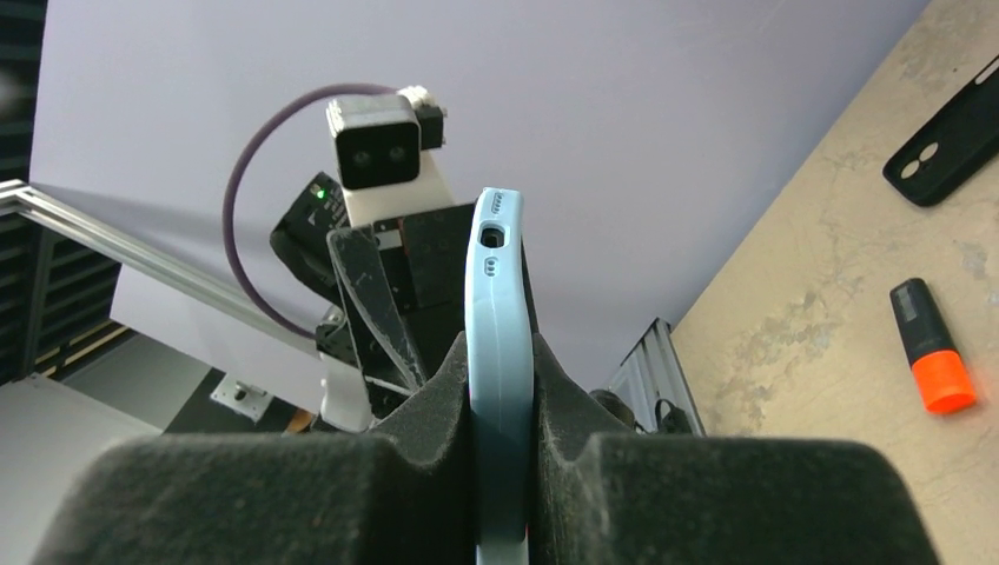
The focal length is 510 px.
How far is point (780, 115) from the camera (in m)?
0.60
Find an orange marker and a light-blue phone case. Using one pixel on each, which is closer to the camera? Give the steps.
Orange marker: pixel (933, 361), depth ≈ 31.3 cm
Light-blue phone case: pixel (501, 353), depth ≈ 9.3 cm
Compare the depths: 9.3 < 31.3
Closer to the camera: light-blue phone case
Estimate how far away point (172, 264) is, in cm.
78.4
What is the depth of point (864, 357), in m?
0.38
